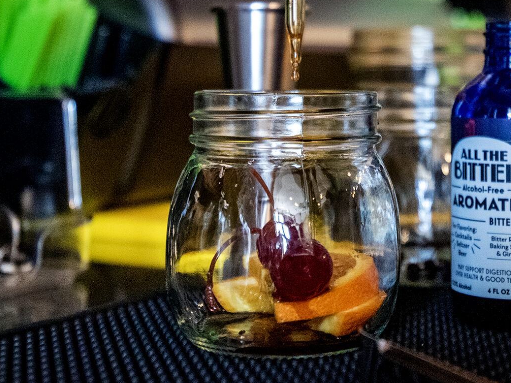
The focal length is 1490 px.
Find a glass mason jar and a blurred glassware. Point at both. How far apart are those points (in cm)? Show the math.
Glass mason jar: at (282, 223), depth ≈ 51.7 cm
Blurred glassware: at (417, 129), depth ≈ 65.8 cm
Offset in the image plane ≈ 6.2 cm
Depth offset = 65.8 - 51.7 = 14.1 cm
Total distance = √(offset in the image plane² + depth offset²) = √(6.2² + 14.1²) = 15.4 cm
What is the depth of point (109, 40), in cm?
78.6
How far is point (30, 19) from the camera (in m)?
0.712
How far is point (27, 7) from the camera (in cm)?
71.3
